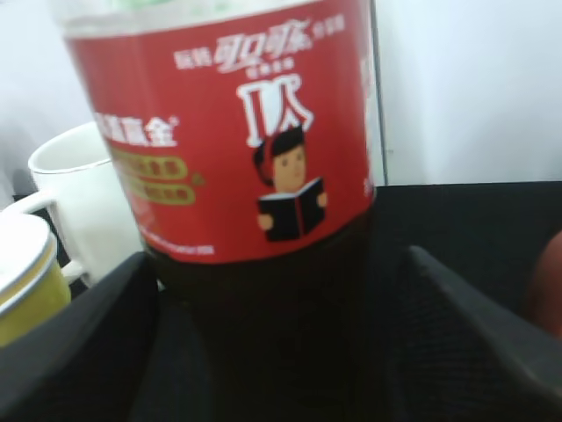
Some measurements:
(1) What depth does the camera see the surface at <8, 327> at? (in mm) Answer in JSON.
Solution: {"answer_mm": 153}
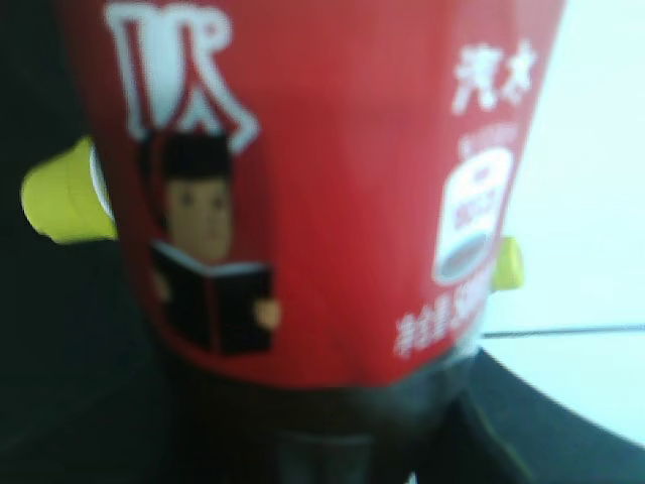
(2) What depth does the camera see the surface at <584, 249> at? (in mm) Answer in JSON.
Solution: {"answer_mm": 367}
